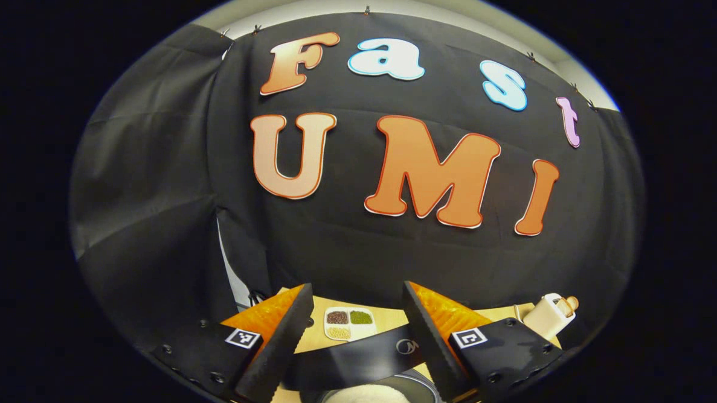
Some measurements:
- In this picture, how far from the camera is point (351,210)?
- ~55.9 centimeters
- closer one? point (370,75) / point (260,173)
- point (370,75)
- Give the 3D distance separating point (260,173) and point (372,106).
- ~45.1 centimeters
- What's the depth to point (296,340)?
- ~8.7 centimeters
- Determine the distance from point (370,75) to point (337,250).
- ~63.8 centimeters
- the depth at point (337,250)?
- ~60.7 centimeters
